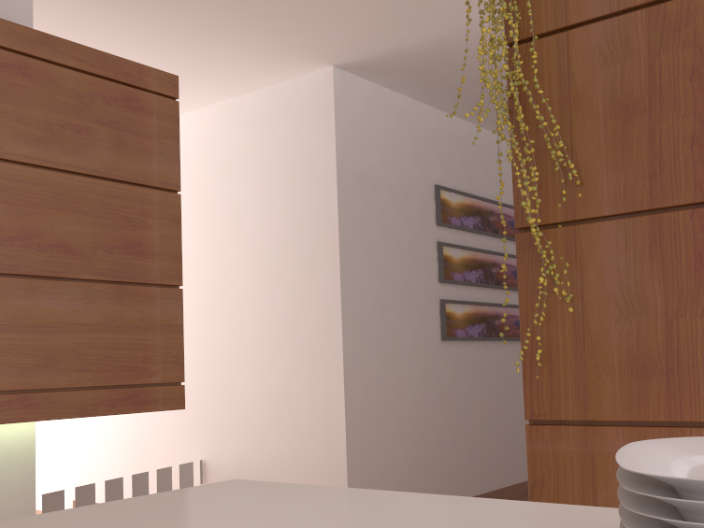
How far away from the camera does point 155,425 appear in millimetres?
5066

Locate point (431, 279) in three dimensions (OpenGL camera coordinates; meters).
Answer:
(0.47, -0.10, -4.93)

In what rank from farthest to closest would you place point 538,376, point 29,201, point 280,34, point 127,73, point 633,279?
1. point 280,34
2. point 127,73
3. point 29,201
4. point 538,376
5. point 633,279

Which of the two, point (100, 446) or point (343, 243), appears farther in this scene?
point (100, 446)

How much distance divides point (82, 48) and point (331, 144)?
70.7 inches

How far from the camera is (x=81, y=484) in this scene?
18.0ft

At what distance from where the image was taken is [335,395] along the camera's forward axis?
4.21 meters

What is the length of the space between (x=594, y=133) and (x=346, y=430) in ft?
9.12

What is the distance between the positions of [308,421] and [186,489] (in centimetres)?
344

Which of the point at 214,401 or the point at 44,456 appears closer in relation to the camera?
the point at 214,401

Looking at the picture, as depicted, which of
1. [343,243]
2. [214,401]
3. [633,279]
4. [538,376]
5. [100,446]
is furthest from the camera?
[100,446]

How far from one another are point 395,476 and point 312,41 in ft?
7.53

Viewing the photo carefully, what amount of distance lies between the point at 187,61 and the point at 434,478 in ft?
8.72

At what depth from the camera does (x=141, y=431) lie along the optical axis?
514 cm

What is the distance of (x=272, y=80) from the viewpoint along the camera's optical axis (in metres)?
4.58

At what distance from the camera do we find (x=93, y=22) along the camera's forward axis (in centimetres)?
376

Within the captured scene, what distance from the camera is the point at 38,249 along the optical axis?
8.26 ft

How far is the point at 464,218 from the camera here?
530cm

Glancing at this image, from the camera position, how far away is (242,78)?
4534 millimetres

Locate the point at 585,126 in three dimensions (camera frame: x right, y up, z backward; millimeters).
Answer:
(468, 274, -1667)

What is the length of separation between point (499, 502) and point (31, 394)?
201 centimetres

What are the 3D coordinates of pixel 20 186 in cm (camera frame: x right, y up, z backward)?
(-99, 23, -250)
